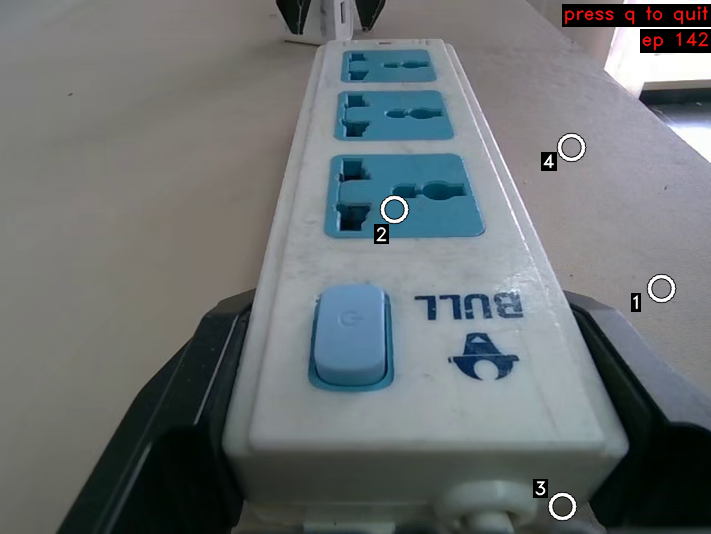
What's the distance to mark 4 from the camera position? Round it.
17 centimetres.
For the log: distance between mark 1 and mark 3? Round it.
8 centimetres.
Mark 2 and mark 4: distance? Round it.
12 centimetres.
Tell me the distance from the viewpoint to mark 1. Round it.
12 centimetres.
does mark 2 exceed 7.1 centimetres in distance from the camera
Yes.
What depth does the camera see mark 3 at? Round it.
7 centimetres.
